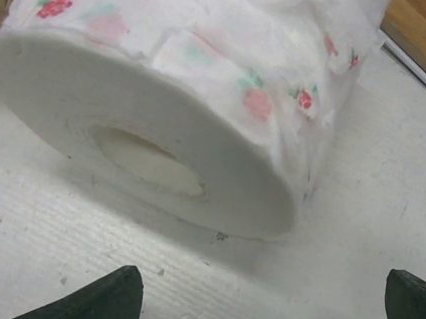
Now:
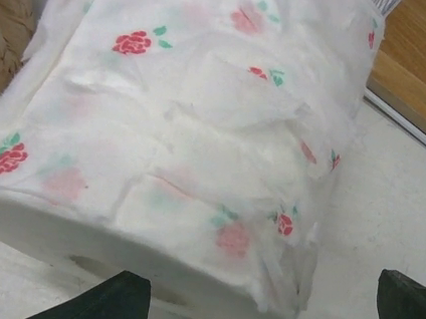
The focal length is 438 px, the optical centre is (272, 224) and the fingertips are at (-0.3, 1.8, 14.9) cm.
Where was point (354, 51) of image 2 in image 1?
out of view
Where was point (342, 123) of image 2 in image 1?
[363, 28]
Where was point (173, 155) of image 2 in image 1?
[210, 17]
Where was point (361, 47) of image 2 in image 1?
out of view
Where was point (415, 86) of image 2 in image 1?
out of view
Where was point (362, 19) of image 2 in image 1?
out of view
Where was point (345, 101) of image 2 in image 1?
[367, 11]
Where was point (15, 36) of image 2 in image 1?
out of view
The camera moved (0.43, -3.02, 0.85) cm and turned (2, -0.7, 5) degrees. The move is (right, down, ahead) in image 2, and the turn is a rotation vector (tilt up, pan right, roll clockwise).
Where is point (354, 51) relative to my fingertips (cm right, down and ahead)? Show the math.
In image 1: out of view, so can't triangulate
Estimated depth ≈ 14.0 cm
Right of the camera = (x - centre x) * depth / focal length = (354 - 272) * 14.0 / 438 = 2.6 cm
Down from the camera = (y - centre y) * depth / focal length = (51 - 224) * 14.0 / 438 = -5.5 cm
Offset = (right, down, depth) - fingertips = (2.6, -5.5, 14.0) - (-0.3, 1.8, 14.9) = (2.9, -7.3, -0.9) cm
Would the fingertips close on that exact spot? no
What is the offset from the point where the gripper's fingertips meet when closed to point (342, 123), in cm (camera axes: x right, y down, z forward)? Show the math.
In image 1: (363, 28)
Lens distortion: small
Without the rotation = (363, 28) rotated by (-2, 0.7, -5) degrees = (351, 38)
Parallax in y = 38 - 123 = -85 px
Pixels from centre = 38 - 224 = -186 px
Depth = (focal length * move down - pixels from centre * move ahead) / parallax = (438 * (-3.02) - (-186) * 0.85) / (-85) = (-1322.76 - (-158.1)) / (-85) = -1164.66 / (-85) = 13.7 cm
Right of the camera = (x - centre x) * depth / focal length = (342 - 272) * 13.7 / 438 = 2.2 cm
Down from the camera = (y - centre y) * depth / focal length = (123 - 224) * 13.7 / 438 = -3.2 cm
Offset = (right, down, depth) - fingertips = (2.2, -3.2, 13.7) - (-0.3, 1.8, 14.9) = (2.5, -5.0, -1.2) cm
Would the fingertips close on that exact spot? no
